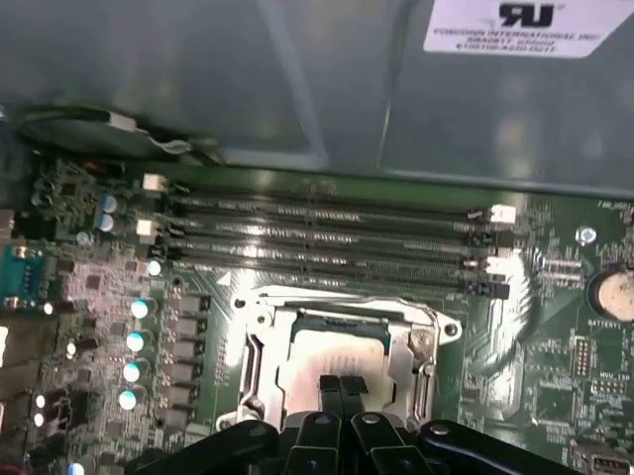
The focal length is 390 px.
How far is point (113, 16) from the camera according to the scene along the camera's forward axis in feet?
0.262

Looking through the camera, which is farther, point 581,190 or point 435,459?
point 581,190

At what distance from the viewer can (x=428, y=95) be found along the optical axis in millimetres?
97

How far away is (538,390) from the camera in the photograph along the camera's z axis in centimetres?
16.6

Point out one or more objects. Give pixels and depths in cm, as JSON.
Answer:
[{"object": "cpu", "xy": [332, 355], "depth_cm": 16.9}]

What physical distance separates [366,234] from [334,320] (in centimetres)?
4.1

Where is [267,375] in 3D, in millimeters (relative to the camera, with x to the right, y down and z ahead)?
(-21, 58, 173)

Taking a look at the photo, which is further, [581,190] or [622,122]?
[581,190]

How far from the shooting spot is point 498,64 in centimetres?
7.8

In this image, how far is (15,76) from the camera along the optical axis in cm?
11.7

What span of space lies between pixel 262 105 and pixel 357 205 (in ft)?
0.241

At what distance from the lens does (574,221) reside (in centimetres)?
16.8

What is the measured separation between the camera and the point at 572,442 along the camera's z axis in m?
0.163

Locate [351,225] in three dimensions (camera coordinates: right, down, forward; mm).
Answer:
(16, -8, 177)

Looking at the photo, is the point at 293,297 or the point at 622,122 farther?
the point at 293,297

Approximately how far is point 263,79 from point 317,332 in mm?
108

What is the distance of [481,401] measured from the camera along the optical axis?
16.8 cm

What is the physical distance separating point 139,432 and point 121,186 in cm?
11.9
